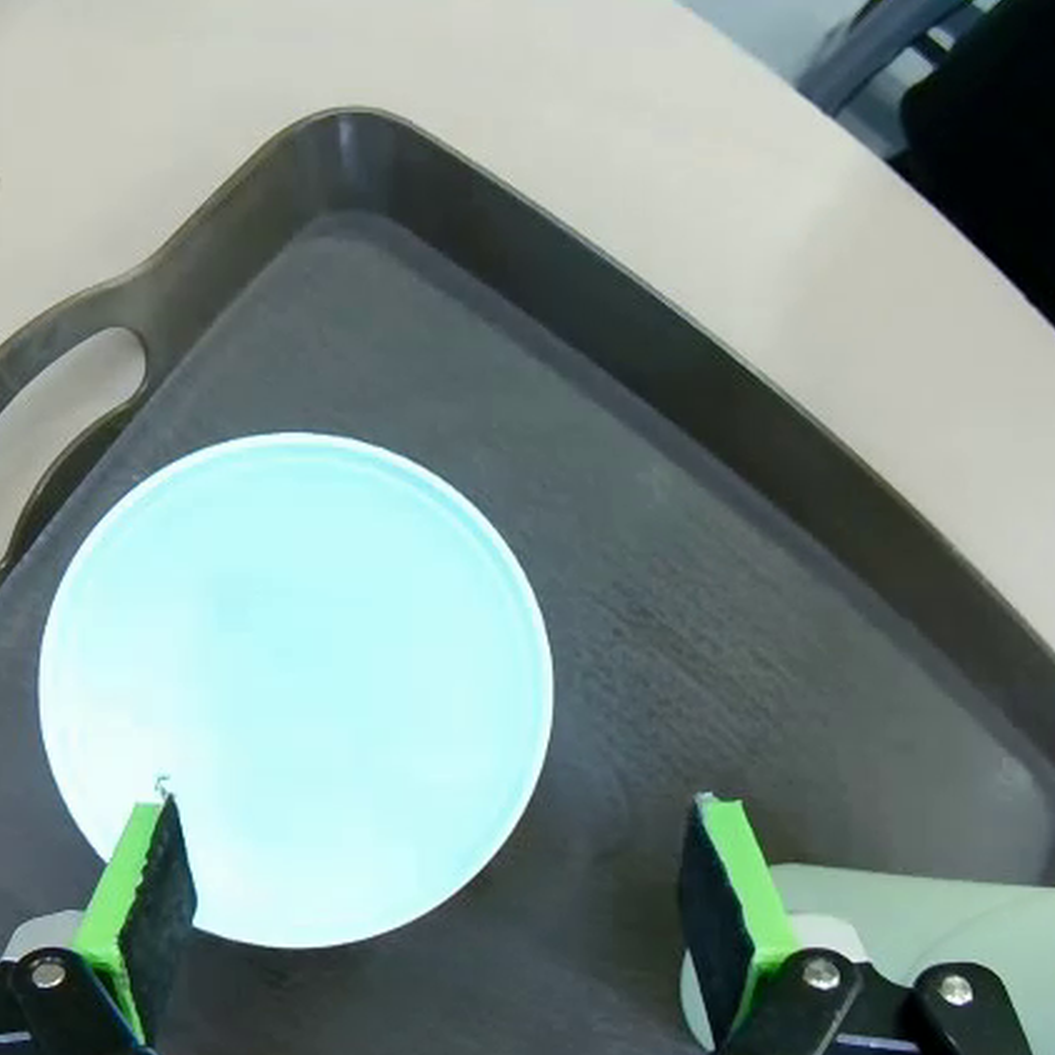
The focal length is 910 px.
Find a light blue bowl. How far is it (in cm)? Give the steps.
Pixel: (293, 643)
Edges: (91, 533), (504, 840)
Apparent span = √((504 − 91)² + (840 − 533)²) = 515 px
True span ≈ 11.3 cm
Distance from the camera = focal length × true span / apparent span = 910 × 11.3 / 515 = 20.0 cm
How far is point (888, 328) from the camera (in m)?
0.297
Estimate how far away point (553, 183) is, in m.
0.286
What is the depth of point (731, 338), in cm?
28.6
